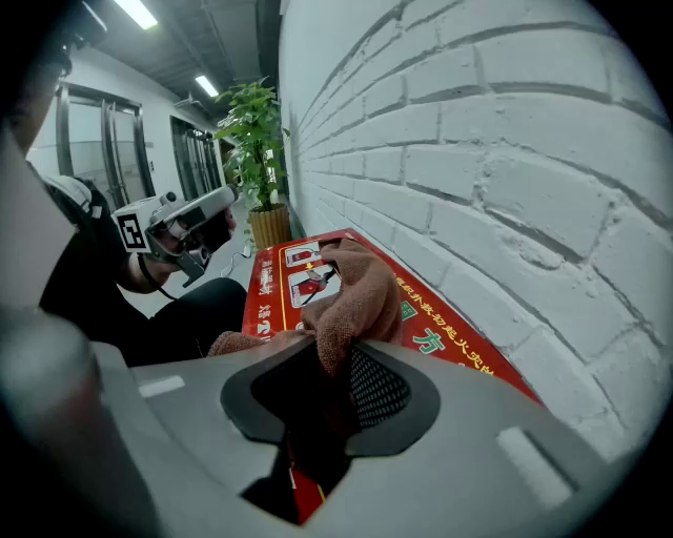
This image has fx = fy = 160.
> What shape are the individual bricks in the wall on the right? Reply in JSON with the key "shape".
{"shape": "rectangular"}
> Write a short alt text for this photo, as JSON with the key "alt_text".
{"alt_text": "Fisheye view from a gripper holding a brown cloth over a red box with Chinese writing, beside a white brick wall, with a potted plant and a seated person nearby."}
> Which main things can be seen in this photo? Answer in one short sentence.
The photo shows a brown cloth, a red box with Chinese writing, a grey gripper, a potted plant, a white brick wall, glass doors, ceiling lights and a person in dark clothes with a handheld device.
> How far apart, point to point, are the surface at x=437, y=150 and the spot at x=447, y=342? Answer in inches. Return JSON.
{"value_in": 8.3}
